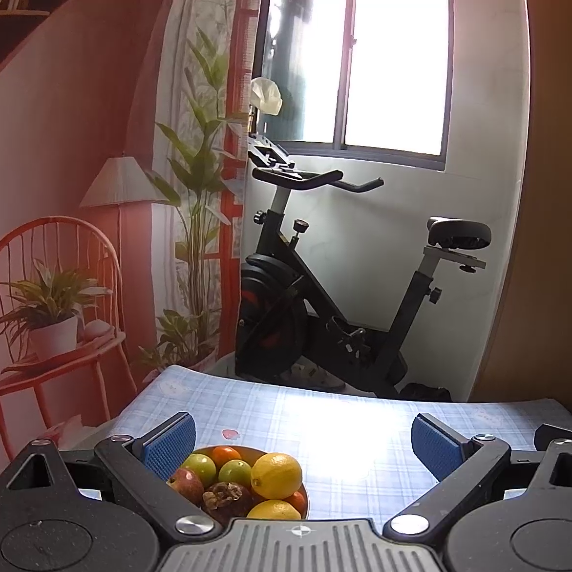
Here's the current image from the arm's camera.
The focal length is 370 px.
- the exercise bike at (x=278, y=329) observed depth (inches): 55
- depth to the lemon at (x=275, y=475) (inches): 15
- 3D dist the blue plaid cloth at (x=351, y=444) to the lemon at (x=275, y=475) (inches): 8
- lens-to-blue plaid cloth distance (inches): 22
- breadth of the lemon at (x=275, y=475) (inches): 2
